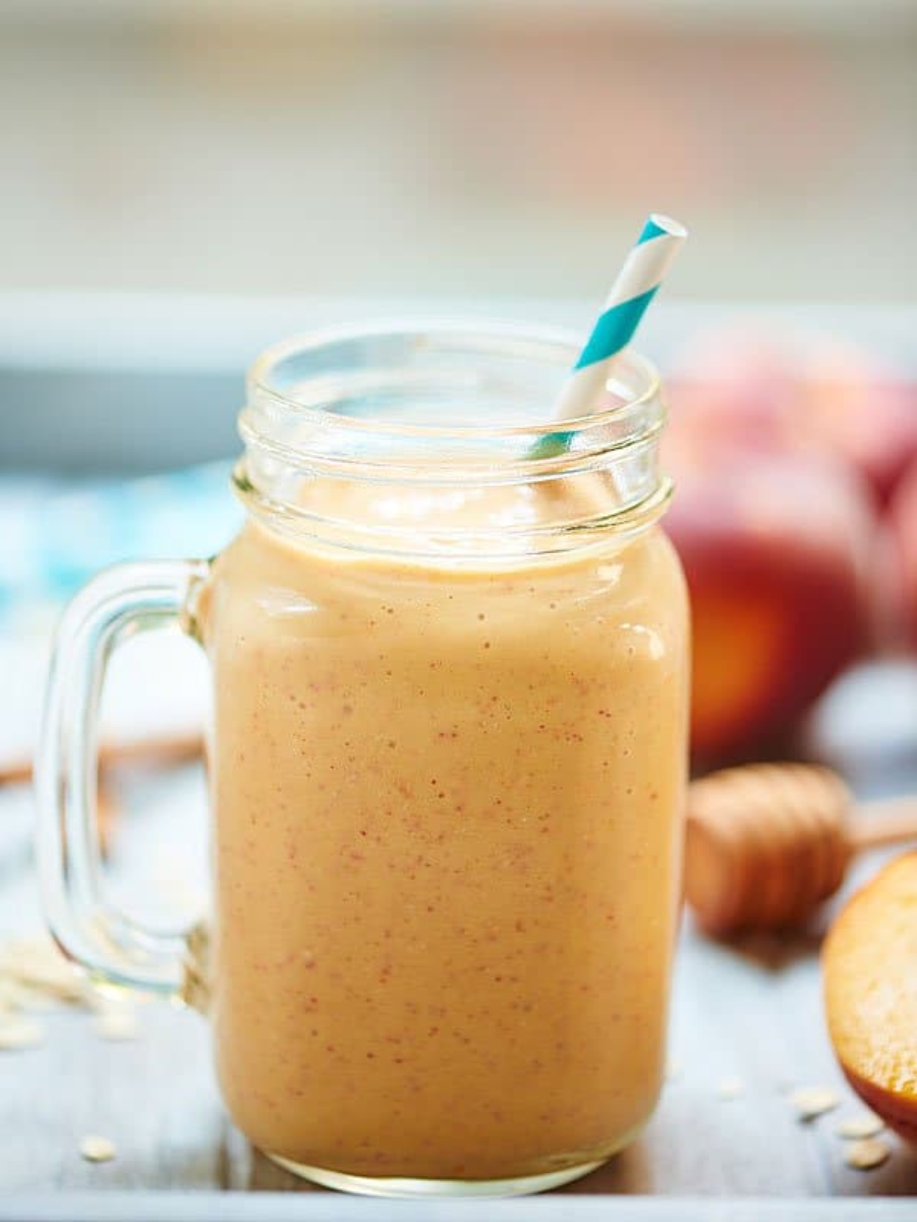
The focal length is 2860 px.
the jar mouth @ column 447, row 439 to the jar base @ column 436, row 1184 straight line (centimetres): 12
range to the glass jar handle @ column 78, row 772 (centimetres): 48
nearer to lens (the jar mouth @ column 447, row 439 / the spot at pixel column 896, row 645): jar mouth @ column 447, row 439
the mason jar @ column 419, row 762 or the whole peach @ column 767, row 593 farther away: whole peach
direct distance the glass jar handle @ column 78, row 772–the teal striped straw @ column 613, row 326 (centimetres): 12
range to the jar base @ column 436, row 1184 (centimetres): 46
